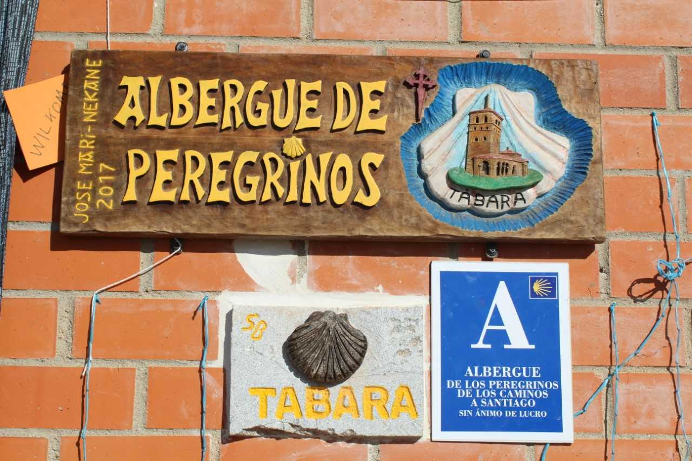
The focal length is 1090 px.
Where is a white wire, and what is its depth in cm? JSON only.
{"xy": [130, 279], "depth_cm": 179.1}
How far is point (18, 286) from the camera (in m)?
1.783
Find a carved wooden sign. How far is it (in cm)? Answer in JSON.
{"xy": [330, 146], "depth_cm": 179.5}
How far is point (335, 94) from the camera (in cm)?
180.9
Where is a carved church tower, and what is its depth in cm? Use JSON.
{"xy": [483, 133], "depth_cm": 178.9}
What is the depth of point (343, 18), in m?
1.856
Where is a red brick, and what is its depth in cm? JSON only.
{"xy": [450, 452], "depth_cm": 175.6}
